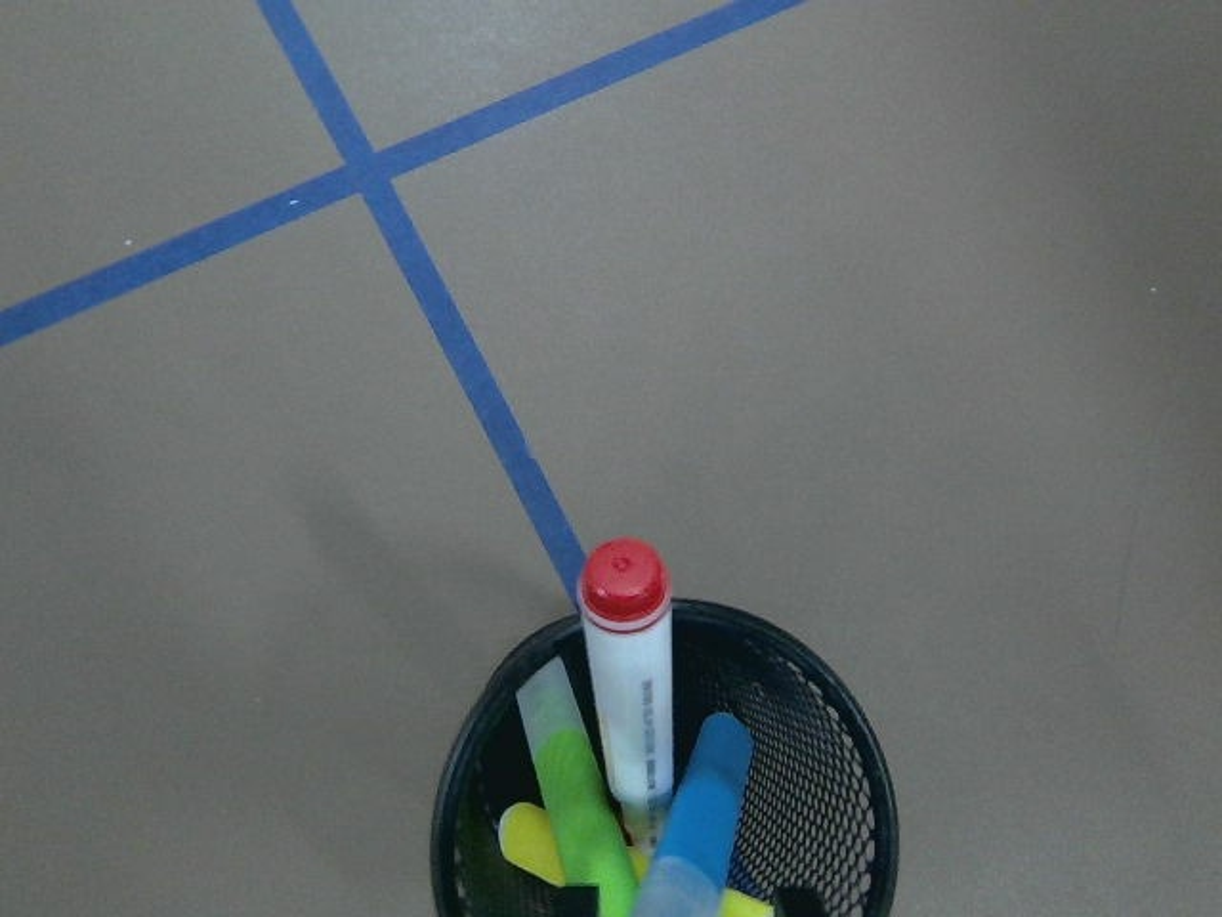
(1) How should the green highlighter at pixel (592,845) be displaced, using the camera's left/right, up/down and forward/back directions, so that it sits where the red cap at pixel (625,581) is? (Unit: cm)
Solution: right 0.6, up 6.2, back 4.3
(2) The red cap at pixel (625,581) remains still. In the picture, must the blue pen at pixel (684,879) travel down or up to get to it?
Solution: up
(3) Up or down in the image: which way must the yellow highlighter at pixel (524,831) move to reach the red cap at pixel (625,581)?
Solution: up
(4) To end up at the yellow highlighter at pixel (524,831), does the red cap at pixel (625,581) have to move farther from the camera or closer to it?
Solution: farther
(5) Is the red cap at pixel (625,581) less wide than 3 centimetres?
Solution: Yes
